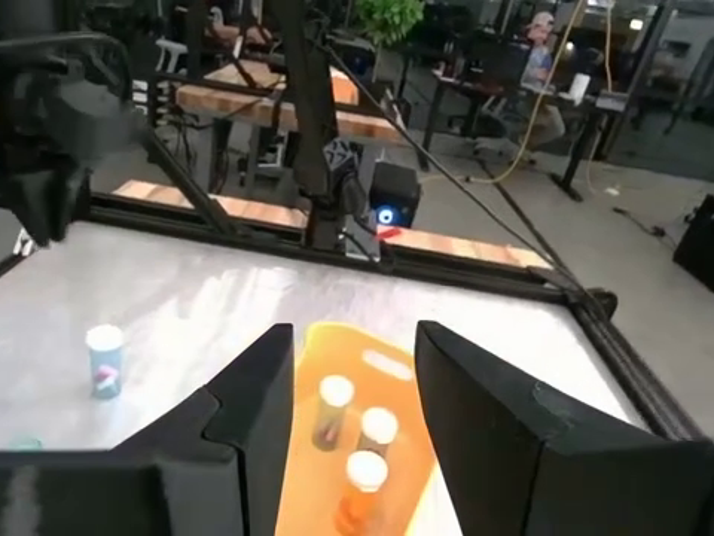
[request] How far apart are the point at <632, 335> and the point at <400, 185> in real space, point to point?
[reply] About 1.30 meters.
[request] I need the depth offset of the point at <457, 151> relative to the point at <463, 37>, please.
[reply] It's 0.67 meters farther away.
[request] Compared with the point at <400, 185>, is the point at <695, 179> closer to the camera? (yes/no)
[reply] no
